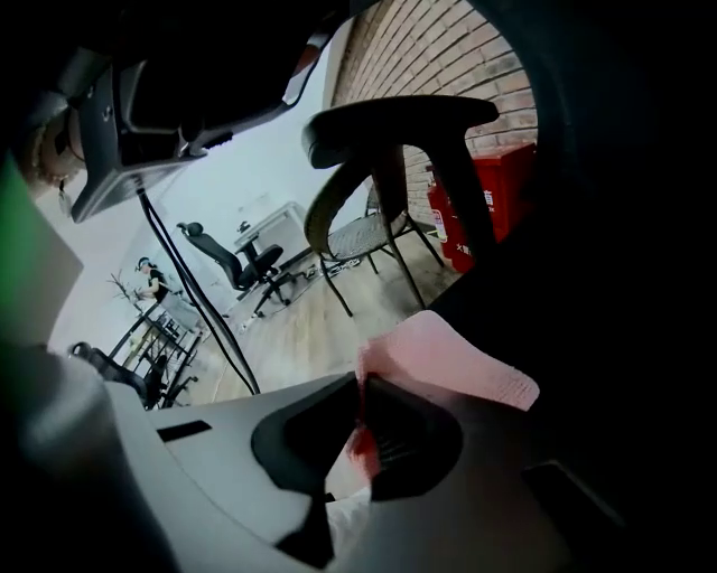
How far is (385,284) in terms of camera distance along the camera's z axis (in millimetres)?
1118

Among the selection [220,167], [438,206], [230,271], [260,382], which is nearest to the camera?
[438,206]

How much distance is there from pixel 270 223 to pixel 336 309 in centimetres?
193.1

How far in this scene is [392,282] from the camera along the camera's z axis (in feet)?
3.62

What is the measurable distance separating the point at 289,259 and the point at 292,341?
1.84m

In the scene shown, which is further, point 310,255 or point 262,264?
point 310,255

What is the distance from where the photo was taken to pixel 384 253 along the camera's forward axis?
57.12 inches

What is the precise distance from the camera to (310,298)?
1492 millimetres

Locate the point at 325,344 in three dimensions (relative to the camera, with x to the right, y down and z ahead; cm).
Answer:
(-20.8, 36.7, 97.1)

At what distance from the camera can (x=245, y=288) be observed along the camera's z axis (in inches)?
62.72

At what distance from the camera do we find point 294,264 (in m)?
2.63

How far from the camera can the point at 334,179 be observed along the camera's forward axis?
441 mm

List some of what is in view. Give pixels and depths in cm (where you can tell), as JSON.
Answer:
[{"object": "cloth", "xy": [448, 364]}, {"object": "dark seat", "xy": [361, 237], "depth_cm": 77.4}]

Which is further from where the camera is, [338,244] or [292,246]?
[292,246]

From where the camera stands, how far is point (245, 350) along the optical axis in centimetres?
137.7

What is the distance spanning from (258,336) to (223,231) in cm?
192.4

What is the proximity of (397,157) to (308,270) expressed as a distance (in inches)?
68.01

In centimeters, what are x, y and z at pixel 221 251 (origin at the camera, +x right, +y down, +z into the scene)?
(-141.9, -32.5, 143.4)
